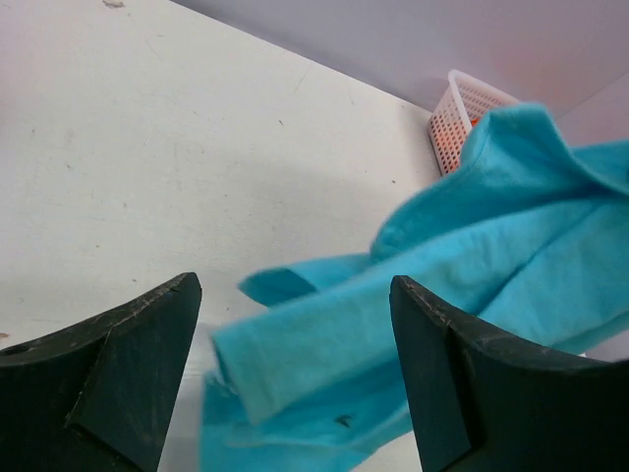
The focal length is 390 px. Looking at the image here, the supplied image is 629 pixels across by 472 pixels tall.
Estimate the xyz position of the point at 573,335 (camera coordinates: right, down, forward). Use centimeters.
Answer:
(16.1, 5.8, 23.0)

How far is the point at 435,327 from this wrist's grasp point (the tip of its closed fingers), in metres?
0.07

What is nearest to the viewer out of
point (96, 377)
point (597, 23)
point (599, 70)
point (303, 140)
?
point (96, 377)

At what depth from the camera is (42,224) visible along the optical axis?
0.35 m

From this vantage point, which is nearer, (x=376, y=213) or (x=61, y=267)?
(x=61, y=267)

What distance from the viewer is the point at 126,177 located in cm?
40.7

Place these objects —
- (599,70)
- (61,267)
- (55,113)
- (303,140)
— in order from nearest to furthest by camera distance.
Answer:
1. (61,267)
2. (55,113)
3. (303,140)
4. (599,70)

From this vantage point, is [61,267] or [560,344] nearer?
[560,344]

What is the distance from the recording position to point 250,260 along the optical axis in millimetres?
438

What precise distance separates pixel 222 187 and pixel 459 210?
295 mm

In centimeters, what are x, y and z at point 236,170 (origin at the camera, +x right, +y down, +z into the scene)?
(-8.8, -8.6, 48.3)

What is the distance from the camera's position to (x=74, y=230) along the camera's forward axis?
0.36m

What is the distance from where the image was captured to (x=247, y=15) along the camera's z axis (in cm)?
59.5

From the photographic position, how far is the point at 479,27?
63.8 cm

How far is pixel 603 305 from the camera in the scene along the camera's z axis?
0.23 meters

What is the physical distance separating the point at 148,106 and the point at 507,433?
19.39 inches

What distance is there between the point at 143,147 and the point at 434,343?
41.9cm

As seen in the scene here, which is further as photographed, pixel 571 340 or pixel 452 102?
pixel 452 102

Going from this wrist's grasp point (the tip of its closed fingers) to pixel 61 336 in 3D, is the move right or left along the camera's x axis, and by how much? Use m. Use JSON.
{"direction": "left", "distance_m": 0.050}

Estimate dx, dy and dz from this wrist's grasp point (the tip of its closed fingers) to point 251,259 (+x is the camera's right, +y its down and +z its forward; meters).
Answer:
(-0.058, 0.005, 0.289)

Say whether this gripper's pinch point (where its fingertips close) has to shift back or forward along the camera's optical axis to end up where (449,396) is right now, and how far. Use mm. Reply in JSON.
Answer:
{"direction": "back", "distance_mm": 62}

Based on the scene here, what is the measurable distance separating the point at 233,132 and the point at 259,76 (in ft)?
0.43

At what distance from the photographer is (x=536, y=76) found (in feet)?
2.42

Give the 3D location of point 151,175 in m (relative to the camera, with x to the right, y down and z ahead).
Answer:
(-0.171, -0.071, 0.422)

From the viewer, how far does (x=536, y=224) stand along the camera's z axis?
232mm

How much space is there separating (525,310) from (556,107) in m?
0.79

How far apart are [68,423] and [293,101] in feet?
1.89
